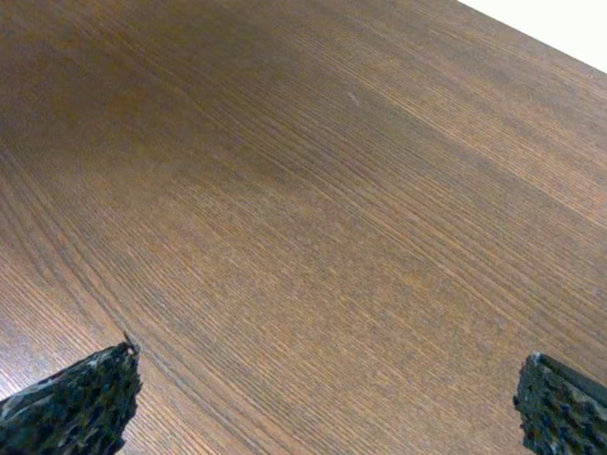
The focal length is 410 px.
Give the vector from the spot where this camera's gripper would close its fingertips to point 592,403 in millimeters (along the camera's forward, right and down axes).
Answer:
(-26, 45, -2)

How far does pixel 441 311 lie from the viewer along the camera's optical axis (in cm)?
27.3

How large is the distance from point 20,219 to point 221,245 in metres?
0.16

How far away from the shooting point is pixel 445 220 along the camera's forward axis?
0.30 m

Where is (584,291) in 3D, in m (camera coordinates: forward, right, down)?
(0.271, 0.197, 0.045)

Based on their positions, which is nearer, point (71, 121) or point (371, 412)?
point (371, 412)

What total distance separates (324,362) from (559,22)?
1.163 feet

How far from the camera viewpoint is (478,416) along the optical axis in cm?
24.5

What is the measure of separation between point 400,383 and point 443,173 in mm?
162

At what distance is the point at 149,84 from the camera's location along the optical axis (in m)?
0.38

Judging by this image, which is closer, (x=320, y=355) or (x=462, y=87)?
(x=320, y=355)

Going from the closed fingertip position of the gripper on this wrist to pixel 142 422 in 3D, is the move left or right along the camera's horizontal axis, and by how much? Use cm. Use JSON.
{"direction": "left", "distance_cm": 10.5}

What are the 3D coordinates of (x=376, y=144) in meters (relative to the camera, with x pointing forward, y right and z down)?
(0.333, 0.060, -0.068)

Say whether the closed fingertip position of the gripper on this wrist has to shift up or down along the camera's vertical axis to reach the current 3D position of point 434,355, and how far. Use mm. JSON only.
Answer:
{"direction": "down", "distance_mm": 50}

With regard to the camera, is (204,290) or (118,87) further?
(118,87)

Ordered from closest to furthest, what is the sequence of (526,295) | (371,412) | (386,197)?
(371,412) → (526,295) → (386,197)

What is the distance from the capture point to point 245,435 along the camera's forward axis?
9.89 inches

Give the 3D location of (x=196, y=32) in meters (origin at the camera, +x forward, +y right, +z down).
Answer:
(0.399, -0.101, -0.186)

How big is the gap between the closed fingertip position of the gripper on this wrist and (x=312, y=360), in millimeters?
179

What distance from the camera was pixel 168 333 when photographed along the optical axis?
0.28 m

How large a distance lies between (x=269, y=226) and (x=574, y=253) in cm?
22.4

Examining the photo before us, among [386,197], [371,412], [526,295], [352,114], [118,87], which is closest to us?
[371,412]

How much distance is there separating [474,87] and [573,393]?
1.094 ft

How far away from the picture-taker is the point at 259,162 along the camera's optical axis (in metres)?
0.33

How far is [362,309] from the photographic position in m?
0.28

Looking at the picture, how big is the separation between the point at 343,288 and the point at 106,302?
163 millimetres

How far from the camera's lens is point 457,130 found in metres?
0.33
